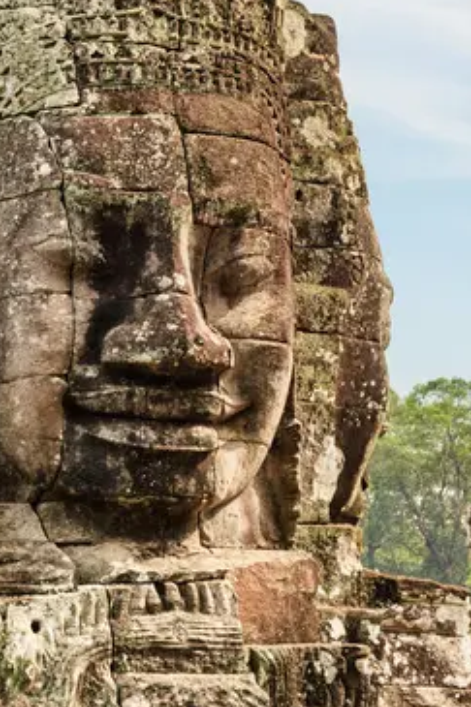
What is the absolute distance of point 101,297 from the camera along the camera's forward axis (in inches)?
258

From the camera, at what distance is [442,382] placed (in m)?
43.3

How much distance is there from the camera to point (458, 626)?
782cm

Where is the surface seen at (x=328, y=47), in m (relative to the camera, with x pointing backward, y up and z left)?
(-8.10, 1.35, -0.41)

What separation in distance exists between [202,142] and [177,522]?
1393 mm

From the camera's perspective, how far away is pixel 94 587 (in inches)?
247

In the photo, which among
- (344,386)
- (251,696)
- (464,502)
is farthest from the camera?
(464,502)

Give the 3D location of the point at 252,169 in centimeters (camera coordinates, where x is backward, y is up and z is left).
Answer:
(-685, 69, -7)

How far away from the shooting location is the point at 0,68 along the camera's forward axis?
6.70 metres

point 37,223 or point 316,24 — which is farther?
point 316,24

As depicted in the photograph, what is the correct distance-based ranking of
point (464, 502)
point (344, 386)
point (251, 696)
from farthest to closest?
point (464, 502) → point (344, 386) → point (251, 696)

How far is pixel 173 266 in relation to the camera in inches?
258

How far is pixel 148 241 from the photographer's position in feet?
21.5

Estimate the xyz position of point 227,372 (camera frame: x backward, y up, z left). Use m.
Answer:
(-6.79, -0.07, 0.03)

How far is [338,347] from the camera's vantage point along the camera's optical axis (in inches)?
304

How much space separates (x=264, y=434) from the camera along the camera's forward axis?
689 centimetres

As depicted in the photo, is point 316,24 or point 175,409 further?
point 316,24

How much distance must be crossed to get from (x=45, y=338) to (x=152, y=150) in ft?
2.60

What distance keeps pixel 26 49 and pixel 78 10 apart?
0.24 m

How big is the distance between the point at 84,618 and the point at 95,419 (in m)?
0.71

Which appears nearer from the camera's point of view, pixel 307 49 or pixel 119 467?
pixel 119 467

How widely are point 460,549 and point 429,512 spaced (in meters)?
1.22

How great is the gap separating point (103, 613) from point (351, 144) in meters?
2.68
